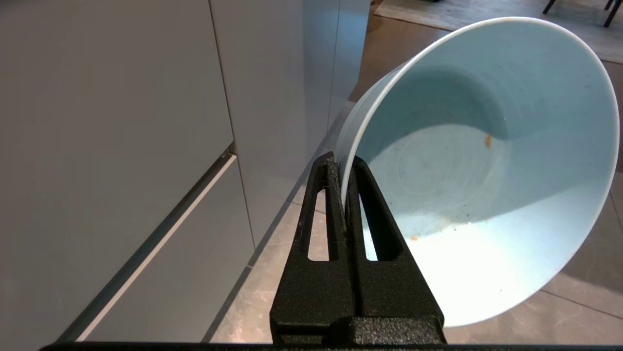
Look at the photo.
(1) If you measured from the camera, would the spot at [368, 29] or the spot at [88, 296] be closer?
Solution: The spot at [88, 296]
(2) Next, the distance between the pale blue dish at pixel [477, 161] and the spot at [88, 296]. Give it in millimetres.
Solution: 375 millimeters
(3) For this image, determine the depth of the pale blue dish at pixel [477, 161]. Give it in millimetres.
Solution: 194 millimeters
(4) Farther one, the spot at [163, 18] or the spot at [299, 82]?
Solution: The spot at [299, 82]
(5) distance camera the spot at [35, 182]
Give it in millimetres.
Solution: 242 millimeters
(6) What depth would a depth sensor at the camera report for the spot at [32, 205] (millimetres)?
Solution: 246 millimeters
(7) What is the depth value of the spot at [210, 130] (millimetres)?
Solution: 429 millimeters
